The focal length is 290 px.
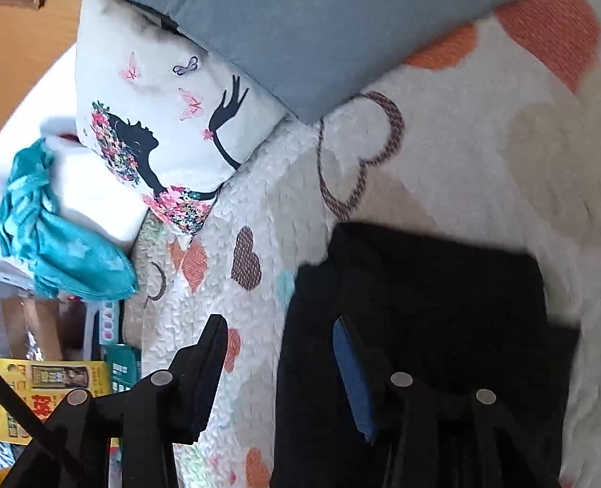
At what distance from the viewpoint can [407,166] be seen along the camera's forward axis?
0.197 meters

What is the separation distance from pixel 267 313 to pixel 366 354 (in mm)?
227

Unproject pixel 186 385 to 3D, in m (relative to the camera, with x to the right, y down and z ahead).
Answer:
(-0.033, 0.042, 0.074)

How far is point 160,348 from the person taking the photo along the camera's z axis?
1.685 feet

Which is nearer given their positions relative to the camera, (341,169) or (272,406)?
(341,169)

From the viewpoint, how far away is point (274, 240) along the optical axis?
12.77 inches

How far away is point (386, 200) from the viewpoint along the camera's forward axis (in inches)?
8.23

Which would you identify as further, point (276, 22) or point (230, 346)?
point (230, 346)

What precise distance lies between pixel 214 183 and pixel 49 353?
872 millimetres

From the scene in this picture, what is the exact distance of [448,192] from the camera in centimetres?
16.9

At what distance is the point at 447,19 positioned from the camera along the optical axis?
0.504ft

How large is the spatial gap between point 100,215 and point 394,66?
0.671 metres

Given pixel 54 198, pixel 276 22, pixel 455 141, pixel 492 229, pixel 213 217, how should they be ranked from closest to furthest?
pixel 492 229 → pixel 455 141 → pixel 276 22 → pixel 213 217 → pixel 54 198

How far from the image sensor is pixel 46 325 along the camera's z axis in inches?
26.58

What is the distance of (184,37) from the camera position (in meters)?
0.255

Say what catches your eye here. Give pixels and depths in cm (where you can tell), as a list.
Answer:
- pants (427, 323)
- teal garment (54, 241): 50.9 cm
- grey cushion (331, 12): 18.2 cm

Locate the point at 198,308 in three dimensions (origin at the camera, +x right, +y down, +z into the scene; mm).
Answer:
(-171, 109, 465)

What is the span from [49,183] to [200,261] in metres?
0.463
